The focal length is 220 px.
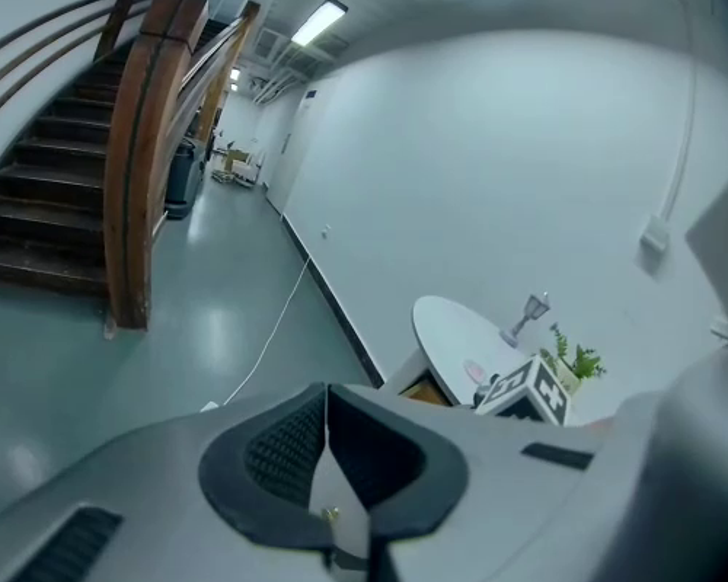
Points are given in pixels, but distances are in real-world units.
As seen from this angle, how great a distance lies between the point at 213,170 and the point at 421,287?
13.530ft

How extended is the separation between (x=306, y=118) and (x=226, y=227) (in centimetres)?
194.1

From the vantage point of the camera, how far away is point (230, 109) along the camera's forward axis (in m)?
2.985

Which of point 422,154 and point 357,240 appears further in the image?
point 357,240

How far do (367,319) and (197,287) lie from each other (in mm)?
1092

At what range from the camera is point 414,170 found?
119.2cm

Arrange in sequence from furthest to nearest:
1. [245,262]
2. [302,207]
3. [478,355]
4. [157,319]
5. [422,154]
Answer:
[302,207]
[245,262]
[422,154]
[157,319]
[478,355]

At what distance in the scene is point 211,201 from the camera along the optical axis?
2158 mm

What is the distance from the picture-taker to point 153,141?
37.6cm

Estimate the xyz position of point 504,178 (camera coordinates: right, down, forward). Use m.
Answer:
(0.623, -0.470, 0.828)

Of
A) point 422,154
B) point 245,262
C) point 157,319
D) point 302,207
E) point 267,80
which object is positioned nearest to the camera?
point 157,319

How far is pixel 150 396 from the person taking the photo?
56.3 cm

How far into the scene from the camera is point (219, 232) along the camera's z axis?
1728 millimetres

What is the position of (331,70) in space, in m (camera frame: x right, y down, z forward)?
(-0.311, -2.916, 2.101)

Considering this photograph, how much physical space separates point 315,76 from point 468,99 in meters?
2.982

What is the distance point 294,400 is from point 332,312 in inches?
62.82

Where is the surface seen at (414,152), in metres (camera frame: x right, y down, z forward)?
(0.326, -0.827, 1.190)

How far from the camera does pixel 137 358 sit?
618 mm

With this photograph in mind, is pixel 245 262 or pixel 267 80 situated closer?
pixel 245 262

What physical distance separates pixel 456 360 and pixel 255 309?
47.28 inches

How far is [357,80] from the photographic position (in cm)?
167.4

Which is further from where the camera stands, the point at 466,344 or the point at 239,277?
the point at 239,277

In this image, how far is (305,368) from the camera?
1121mm
